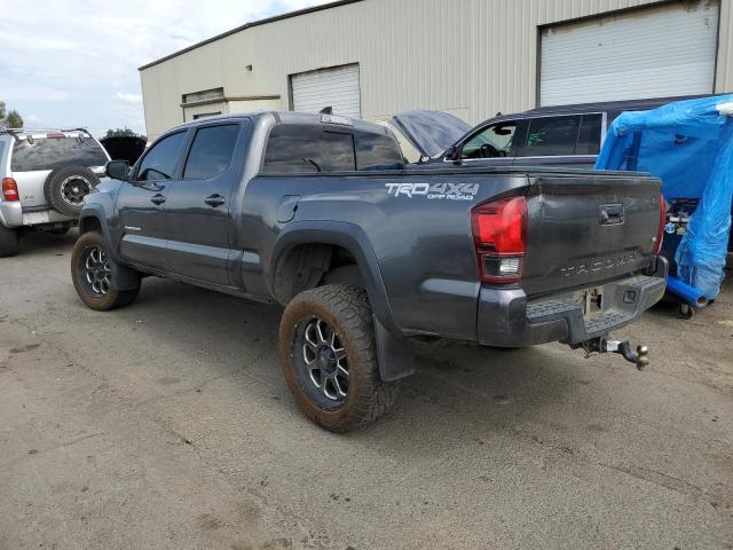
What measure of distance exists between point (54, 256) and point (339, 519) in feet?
28.4

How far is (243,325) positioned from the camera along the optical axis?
18.1 feet

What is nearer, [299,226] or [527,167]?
[527,167]

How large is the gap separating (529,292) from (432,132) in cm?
652

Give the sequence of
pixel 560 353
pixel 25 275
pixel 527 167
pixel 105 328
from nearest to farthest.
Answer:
pixel 527 167, pixel 560 353, pixel 105 328, pixel 25 275

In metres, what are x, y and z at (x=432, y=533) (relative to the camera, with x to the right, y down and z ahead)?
(0.28, 1.11, 2.53)

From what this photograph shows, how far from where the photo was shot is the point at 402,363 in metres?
3.16

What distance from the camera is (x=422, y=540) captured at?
8.17 feet

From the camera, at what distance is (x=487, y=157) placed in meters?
8.21

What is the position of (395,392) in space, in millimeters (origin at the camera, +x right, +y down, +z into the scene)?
(164, 661, 3316)

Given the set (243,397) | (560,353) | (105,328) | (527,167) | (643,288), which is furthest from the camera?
(105,328)

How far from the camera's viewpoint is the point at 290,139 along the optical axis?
14.0 feet

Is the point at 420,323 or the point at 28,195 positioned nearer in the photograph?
the point at 420,323

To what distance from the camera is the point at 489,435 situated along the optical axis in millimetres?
3375

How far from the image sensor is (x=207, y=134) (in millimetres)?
4586

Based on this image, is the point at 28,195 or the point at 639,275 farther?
the point at 28,195

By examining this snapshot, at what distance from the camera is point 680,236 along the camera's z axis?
551 cm

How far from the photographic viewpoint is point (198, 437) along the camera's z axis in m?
3.39

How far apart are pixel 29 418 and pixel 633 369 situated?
4.13 metres

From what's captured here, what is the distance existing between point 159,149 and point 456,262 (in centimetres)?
357

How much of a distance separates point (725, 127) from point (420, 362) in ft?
11.1

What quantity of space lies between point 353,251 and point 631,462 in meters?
1.81

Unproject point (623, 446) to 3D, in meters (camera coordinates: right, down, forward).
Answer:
(1.41, 0.94, 3.22)
